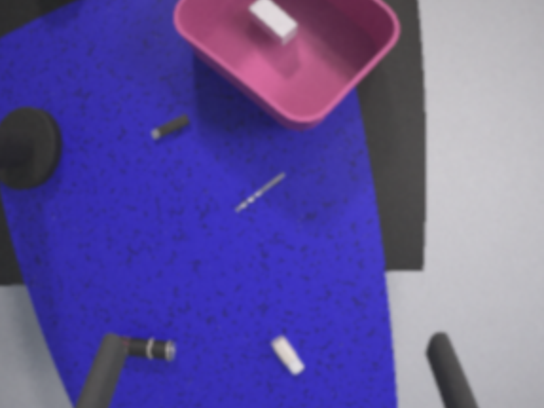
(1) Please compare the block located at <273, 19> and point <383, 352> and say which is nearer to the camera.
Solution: It looks like the block located at <273, 19> is nearer.
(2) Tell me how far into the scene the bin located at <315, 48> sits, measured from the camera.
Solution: About 37.0 centimeters from the camera.
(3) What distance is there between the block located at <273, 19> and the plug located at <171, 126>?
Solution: Approximately 13.7 centimeters.
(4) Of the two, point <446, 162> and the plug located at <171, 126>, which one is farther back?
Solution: The more distant is point <446, 162>.
